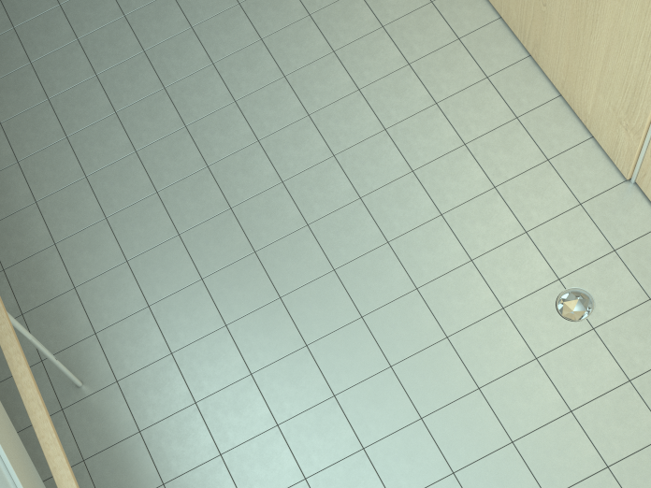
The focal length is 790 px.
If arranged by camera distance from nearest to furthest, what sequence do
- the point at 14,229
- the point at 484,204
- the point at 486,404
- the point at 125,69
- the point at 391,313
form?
the point at 486,404, the point at 391,313, the point at 484,204, the point at 14,229, the point at 125,69

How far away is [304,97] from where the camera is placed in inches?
198

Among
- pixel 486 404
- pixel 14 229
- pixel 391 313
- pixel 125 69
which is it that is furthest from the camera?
pixel 125 69

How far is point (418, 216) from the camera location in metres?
4.48

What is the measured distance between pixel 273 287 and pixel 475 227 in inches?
43.8

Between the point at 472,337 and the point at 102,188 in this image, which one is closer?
the point at 472,337

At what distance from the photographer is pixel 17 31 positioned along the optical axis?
5.62m

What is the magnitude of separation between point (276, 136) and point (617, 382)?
2354 millimetres

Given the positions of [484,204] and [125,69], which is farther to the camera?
[125,69]

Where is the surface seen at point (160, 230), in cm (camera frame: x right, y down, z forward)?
(-92, -6, 466)

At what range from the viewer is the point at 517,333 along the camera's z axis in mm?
4023

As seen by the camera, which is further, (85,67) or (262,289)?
(85,67)

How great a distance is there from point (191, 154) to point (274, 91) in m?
0.62

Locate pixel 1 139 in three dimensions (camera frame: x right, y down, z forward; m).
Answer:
(-1.93, -0.58, 5.18)

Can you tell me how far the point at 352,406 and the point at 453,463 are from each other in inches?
23.0

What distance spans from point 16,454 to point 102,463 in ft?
3.36

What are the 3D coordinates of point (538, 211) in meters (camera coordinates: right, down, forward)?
(1.12, -0.16, 4.39)

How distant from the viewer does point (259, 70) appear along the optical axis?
5170mm

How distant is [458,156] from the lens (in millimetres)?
4649

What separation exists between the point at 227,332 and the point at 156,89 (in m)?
1.70

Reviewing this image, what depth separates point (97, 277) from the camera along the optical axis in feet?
14.9

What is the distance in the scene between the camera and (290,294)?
433 cm

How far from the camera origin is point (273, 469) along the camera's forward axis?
12.5 feet
